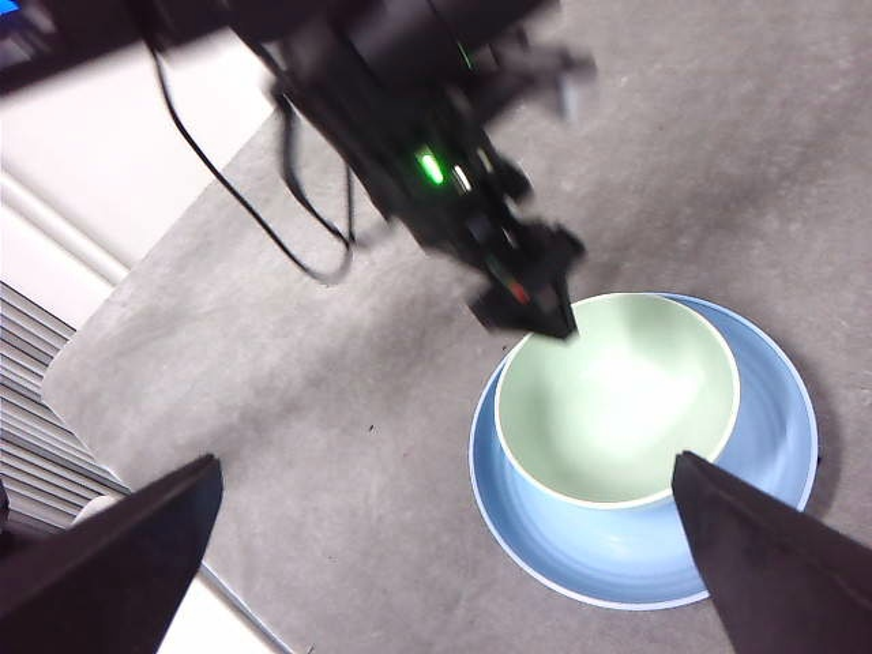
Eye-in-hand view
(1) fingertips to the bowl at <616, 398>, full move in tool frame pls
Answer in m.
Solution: Right 0.110 metres, down 0.117 metres and forward 0.252 metres.
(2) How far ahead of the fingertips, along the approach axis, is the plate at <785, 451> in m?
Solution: 0.185 metres.
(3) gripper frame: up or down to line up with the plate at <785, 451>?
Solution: Down.
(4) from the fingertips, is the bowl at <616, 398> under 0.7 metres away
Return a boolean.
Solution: True
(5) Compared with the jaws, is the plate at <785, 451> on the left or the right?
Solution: Right.
